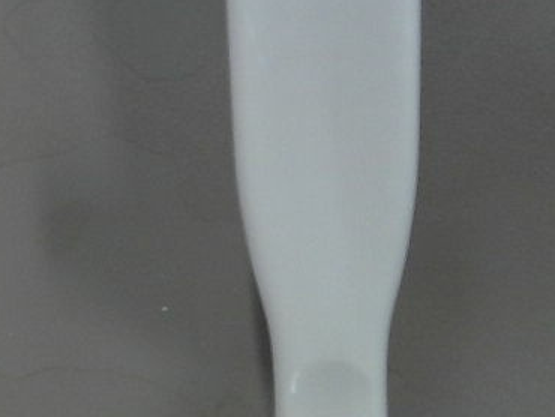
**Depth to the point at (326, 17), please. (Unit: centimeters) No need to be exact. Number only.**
14

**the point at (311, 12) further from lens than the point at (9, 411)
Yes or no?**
no

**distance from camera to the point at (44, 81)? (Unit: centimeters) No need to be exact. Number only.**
22

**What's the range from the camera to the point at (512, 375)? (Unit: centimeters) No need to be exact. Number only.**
23

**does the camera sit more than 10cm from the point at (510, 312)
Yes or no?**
yes

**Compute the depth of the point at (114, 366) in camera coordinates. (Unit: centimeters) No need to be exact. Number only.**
23

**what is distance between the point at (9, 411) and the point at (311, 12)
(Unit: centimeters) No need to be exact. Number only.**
17

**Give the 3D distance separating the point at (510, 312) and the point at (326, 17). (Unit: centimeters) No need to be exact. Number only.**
13

